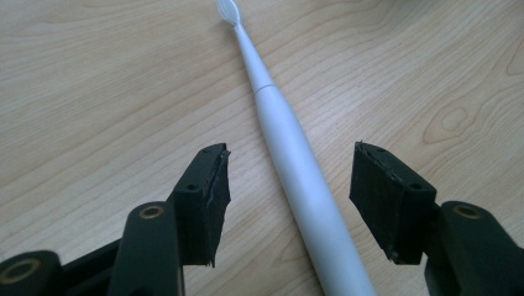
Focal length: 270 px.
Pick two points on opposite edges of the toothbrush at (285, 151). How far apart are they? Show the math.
Actual span ≈ 2.4 cm
Edge pixels: (272, 157), (308, 142)
Apparent span = √((308 - 272)² + (157 - 142)²) = 39 px
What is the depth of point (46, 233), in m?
0.154
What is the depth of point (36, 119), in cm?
17.4
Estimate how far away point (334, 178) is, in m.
0.174
